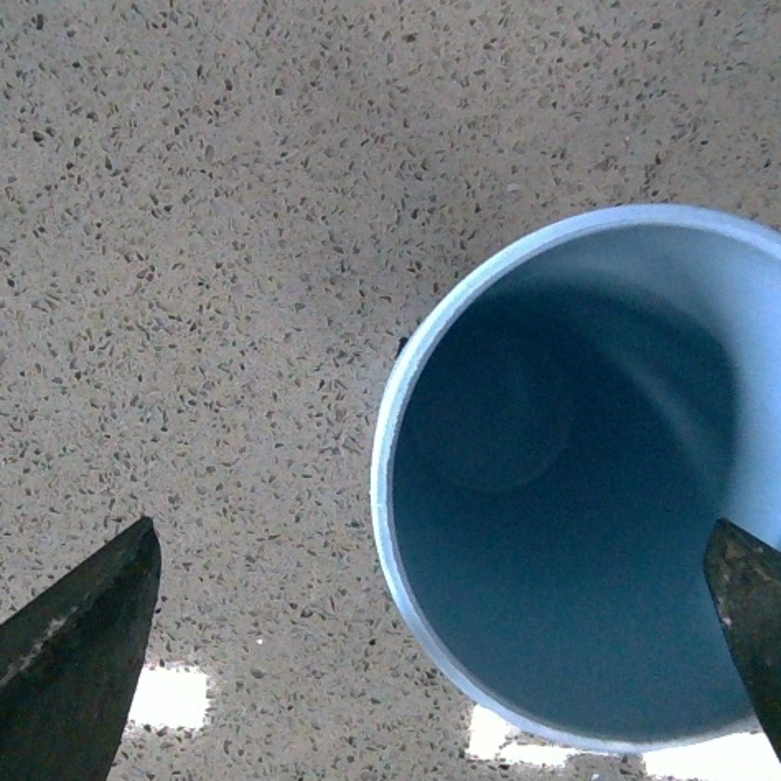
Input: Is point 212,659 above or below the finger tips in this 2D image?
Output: below
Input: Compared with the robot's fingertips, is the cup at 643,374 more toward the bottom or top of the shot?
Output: top
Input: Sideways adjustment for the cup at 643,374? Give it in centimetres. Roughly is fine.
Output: right 6
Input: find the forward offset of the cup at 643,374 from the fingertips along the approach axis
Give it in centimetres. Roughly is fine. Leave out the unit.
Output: 6
